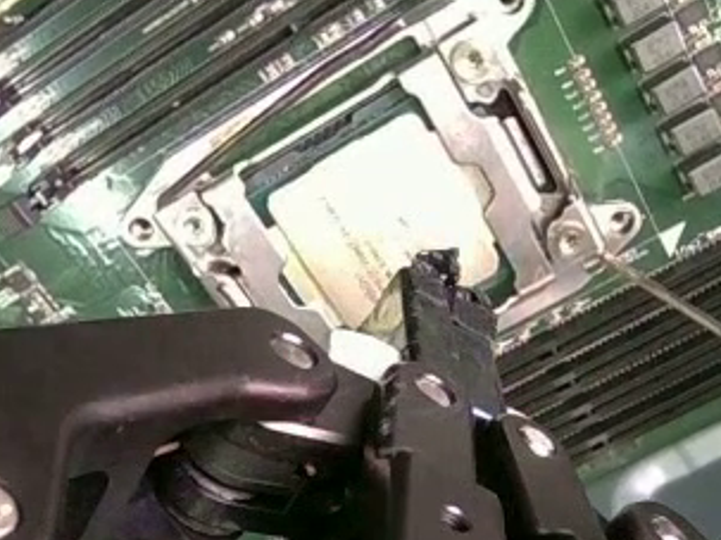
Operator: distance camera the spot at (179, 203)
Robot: about 210 mm
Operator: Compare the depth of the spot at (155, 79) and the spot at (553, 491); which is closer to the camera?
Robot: the spot at (553, 491)
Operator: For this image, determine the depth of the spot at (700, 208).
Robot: about 217 mm
